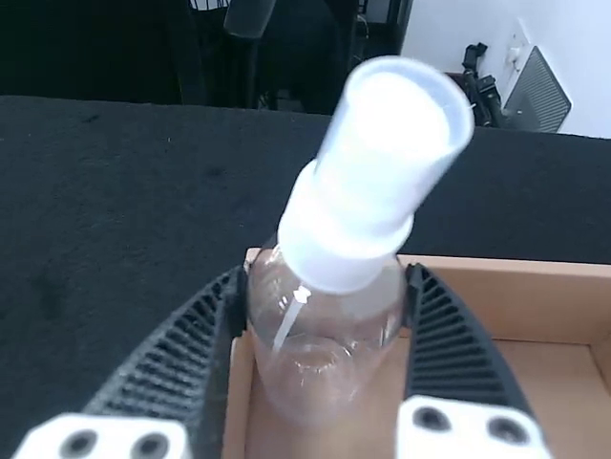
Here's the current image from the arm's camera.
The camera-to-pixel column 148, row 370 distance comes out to 8.9 cm.
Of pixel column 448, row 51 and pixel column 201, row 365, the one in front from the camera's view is pixel column 201, row 365.
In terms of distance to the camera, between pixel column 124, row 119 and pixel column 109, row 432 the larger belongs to pixel column 124, row 119.
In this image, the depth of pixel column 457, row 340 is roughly 9.8 cm.
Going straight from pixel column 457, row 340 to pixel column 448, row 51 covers 151.6 cm.
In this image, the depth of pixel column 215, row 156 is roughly 26.0 cm.
